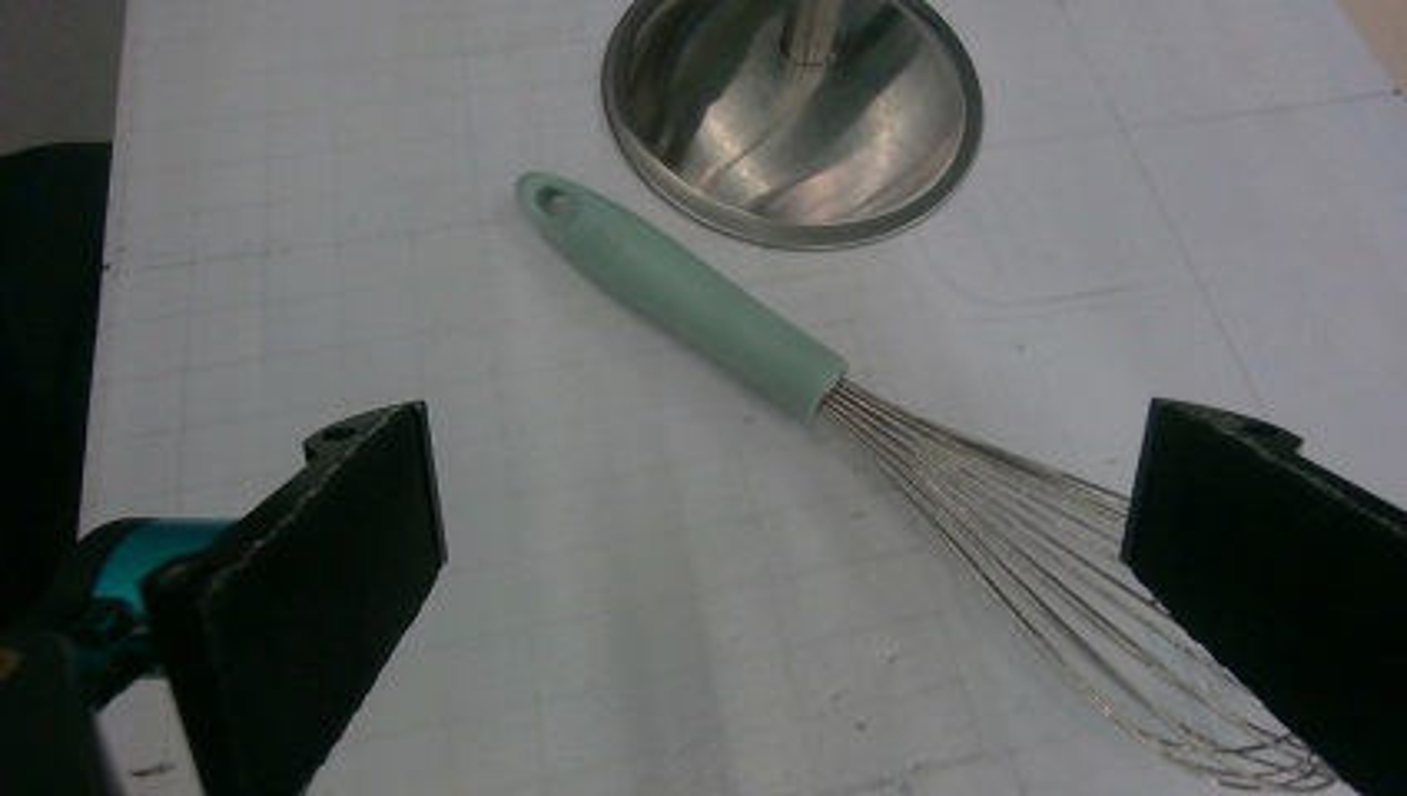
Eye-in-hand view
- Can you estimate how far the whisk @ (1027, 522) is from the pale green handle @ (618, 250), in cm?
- 15.4 cm
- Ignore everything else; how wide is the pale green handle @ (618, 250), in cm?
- 2.3 cm
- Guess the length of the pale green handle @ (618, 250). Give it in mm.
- 122 mm
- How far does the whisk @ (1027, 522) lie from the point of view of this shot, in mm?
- 224 mm
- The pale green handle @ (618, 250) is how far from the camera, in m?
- 0.228 m
